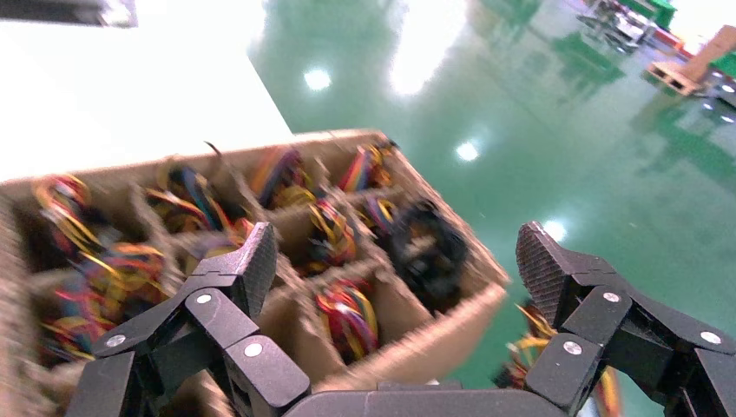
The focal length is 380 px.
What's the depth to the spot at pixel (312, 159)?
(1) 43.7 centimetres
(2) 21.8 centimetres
1
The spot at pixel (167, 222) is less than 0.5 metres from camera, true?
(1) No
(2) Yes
2
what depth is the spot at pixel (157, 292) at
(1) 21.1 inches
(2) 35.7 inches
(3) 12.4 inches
3
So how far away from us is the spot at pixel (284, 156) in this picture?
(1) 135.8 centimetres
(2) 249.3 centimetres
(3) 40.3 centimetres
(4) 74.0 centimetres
3
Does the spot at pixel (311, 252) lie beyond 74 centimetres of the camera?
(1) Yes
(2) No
2
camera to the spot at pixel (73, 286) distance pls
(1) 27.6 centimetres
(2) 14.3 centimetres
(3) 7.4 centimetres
1
